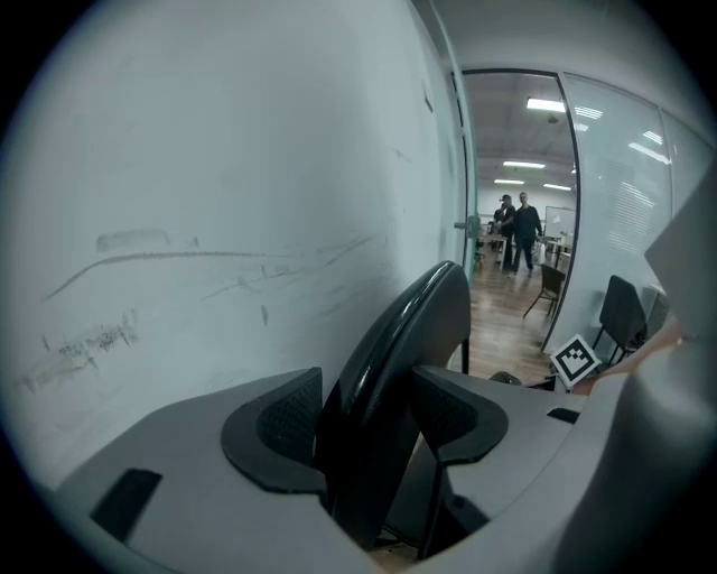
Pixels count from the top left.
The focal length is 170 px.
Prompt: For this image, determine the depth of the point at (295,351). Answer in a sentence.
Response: I'd say 141 millimetres.

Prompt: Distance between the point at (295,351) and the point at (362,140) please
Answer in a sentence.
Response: It's about 241 millimetres.

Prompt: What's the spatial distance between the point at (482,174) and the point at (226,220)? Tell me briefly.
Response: 6240 millimetres or so.

